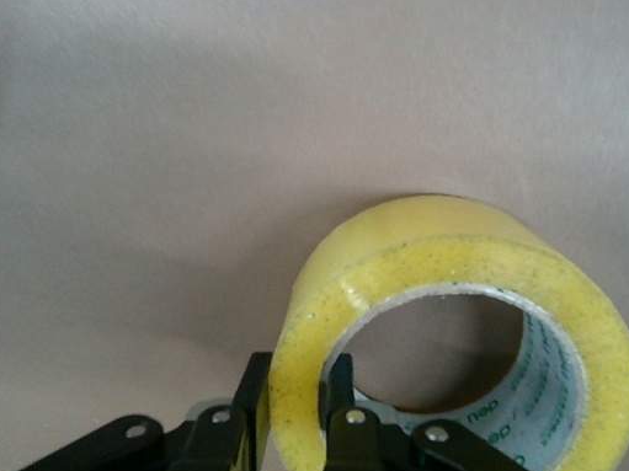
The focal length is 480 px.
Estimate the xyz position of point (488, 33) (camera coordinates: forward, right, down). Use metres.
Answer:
(0.155, 0.058, -0.068)

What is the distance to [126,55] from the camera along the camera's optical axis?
168 mm

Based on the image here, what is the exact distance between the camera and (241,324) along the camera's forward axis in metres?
0.194

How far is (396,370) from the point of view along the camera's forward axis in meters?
0.194

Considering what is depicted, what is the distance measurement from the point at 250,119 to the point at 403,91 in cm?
5.5

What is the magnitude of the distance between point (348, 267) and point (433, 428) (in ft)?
0.149

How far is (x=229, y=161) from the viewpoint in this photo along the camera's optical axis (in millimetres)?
175

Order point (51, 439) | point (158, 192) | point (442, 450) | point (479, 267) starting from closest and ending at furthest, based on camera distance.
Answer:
point (442, 450) < point (479, 267) < point (158, 192) < point (51, 439)

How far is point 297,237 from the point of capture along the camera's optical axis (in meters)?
0.181

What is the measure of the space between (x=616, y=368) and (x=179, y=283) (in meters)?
0.152

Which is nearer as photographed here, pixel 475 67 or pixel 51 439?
pixel 475 67

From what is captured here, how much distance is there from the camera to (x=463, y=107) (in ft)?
0.532

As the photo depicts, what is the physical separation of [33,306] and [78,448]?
0.366 feet

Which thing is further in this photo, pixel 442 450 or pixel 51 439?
pixel 51 439

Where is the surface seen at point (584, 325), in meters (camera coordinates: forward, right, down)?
(0.130, 0.075, 0.025)

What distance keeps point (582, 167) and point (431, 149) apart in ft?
0.178

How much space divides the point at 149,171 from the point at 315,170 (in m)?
0.062

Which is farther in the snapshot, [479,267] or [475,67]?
[475,67]

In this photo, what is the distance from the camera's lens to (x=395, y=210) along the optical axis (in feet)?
0.527

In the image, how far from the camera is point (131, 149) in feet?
0.581

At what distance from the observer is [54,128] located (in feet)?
0.582

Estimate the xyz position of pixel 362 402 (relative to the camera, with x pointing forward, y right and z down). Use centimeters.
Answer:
(19.3, 1.9, 6.7)

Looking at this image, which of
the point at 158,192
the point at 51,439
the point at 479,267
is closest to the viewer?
the point at 479,267
